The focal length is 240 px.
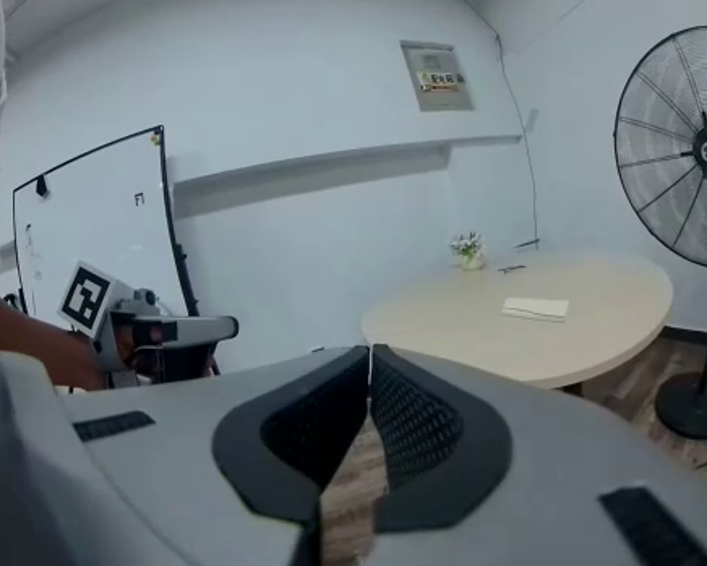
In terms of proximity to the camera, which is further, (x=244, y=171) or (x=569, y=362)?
(x=244, y=171)

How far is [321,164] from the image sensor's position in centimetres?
130.7

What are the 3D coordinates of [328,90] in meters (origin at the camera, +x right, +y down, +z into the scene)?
(-0.164, -1.063, 1.106)

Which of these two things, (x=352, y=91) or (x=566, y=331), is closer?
(x=566, y=331)

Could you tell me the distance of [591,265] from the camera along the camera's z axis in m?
0.653

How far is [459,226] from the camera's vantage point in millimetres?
1531

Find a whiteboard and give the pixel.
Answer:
(101, 222)

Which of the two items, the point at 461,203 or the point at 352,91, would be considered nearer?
the point at 352,91

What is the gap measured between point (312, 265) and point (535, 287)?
1.090m

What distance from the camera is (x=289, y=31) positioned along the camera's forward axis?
99.2 centimetres

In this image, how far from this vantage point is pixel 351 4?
1.005 metres

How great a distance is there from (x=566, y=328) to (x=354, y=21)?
76.49 inches

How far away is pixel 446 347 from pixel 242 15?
6.696ft

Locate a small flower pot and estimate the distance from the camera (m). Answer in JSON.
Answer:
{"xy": [467, 247], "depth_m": 1.036}

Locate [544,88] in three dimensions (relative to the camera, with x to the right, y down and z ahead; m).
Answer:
(1.348, -1.313, 1.078)

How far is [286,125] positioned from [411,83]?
0.833m

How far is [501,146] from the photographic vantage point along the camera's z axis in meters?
1.410

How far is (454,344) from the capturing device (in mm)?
528

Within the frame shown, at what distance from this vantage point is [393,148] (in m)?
1.286
